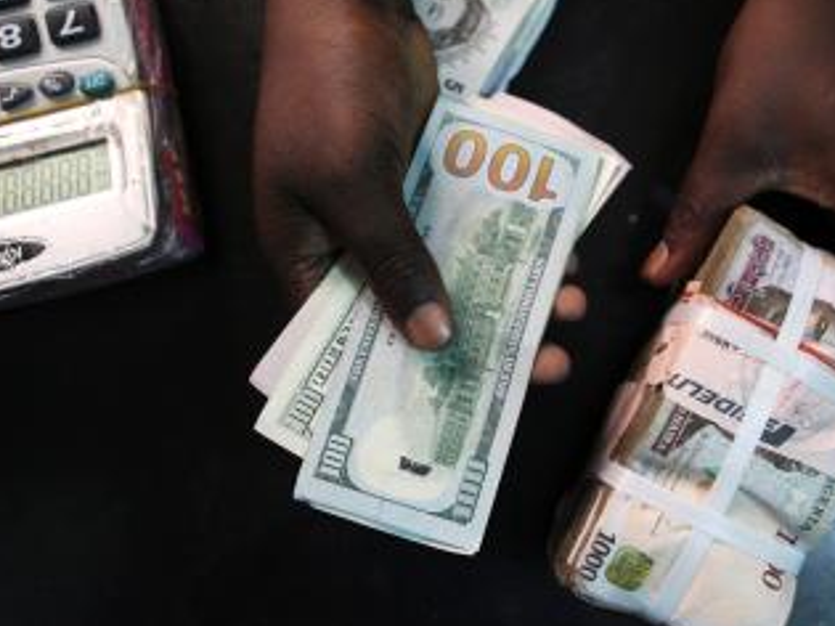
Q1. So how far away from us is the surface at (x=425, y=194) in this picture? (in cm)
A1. 41.5 cm.

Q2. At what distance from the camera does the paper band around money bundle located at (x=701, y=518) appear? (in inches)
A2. 14.7 in.

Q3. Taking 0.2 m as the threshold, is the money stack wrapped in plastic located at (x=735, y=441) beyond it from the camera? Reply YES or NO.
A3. YES.

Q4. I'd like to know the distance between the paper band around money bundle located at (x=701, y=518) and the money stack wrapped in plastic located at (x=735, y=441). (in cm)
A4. 2.9 cm.

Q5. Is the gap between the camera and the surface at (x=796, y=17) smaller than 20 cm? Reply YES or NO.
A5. NO.

